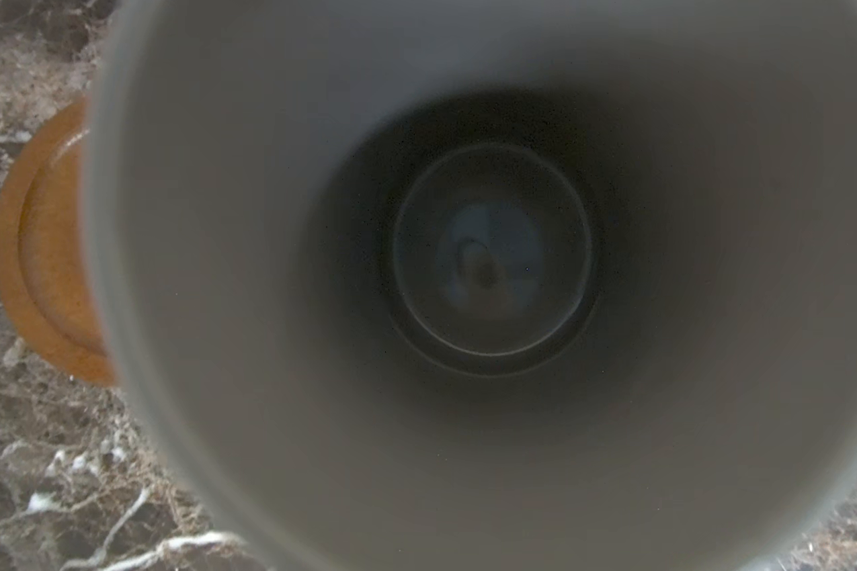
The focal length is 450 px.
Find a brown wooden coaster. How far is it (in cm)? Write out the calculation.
Location: (41, 283)
Endpoints: (34, 135), (58, 366)
Size in pixels = √((58 − 34)² + (366 − 135)²) = 232 px
Actual size ≈ 8.4 cm
Depth = focal length × actual size / size in pixels = 450 × 8.4 / 232 = 16.3 cm
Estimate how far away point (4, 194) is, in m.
0.173
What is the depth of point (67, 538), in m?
0.173
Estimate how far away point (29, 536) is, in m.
0.173
